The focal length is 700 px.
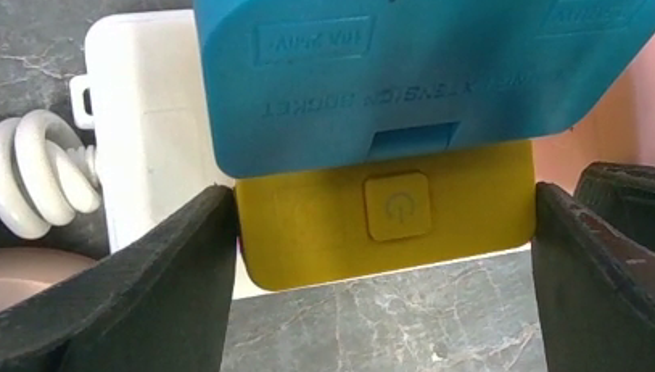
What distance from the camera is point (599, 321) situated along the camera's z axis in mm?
99

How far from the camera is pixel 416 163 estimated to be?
5.08 inches

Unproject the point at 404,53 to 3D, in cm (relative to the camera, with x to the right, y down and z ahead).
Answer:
(1.0, -1.7, 8.9)

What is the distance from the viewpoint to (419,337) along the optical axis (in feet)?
0.780

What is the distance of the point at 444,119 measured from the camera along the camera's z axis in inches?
4.29

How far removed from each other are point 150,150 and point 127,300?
0.309 ft

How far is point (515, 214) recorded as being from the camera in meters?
0.136

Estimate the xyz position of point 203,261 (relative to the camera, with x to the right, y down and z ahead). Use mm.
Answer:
(-21, 13, 123)

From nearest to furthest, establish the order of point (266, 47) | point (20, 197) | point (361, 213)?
point (266, 47) < point (361, 213) < point (20, 197)

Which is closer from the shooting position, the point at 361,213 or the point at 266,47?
the point at 266,47

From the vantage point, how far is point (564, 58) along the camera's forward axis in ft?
0.317

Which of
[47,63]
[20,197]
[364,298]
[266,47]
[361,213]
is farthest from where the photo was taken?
[364,298]

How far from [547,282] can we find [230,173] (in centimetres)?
6.3

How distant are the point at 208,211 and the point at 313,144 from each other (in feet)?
0.102

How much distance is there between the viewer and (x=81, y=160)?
19.0cm

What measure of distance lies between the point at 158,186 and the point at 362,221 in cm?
7.3

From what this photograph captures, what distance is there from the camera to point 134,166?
0.182 m

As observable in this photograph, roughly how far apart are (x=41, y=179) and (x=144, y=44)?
0.042 m

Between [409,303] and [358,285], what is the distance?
19 millimetres

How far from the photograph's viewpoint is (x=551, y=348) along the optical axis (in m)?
0.131

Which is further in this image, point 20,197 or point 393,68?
point 20,197

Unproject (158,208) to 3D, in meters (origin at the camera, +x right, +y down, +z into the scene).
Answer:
(-0.043, 0.005, 0.185)

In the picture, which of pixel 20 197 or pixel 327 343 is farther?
pixel 327 343
